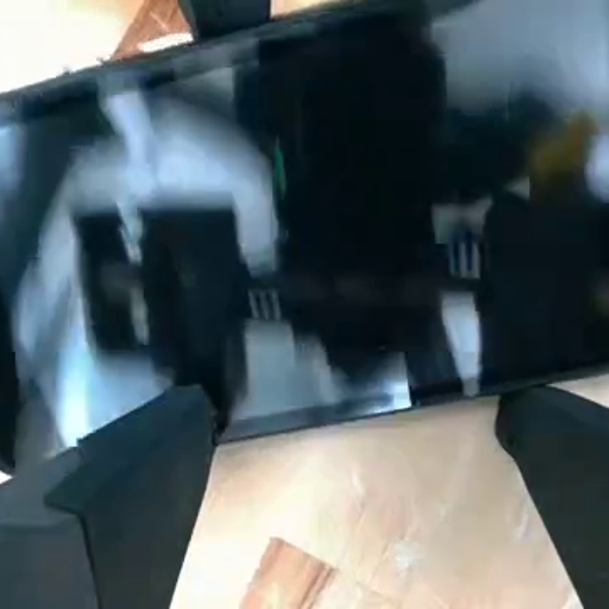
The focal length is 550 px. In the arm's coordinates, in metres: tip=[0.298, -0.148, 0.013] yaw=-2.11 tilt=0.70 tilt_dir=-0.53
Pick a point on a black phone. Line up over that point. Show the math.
Black phone: at (313, 237)
Spot straight below the gripper: (368, 405)
Offset right in the image ~ -0.010 m
Offset up in the image ~ 0.023 m
Image right, in the arm's axes = (cos(yaw), sin(yaw)) = (cos(-2.11), sin(-2.11)) = (-0.513, -0.858)
Image up, in the arm's axes = (-sin(yaw), cos(yaw)) = (0.858, -0.513)
Move = offset right * image right + offset up * image up = -0.010 * (-0.513, -0.858) + 0.023 * (0.858, -0.513) = (0.025, -0.003) m
Target = tip + move = (0.298, -0.148) + (0.025, -0.003) = (0.323, -0.151) m
Length of the move = sqrt(0.025**2 + (-0.003)**2) = 0.025 m
Lined up before moving (within 0.02 m)? 0.025 >= 0.02, so no
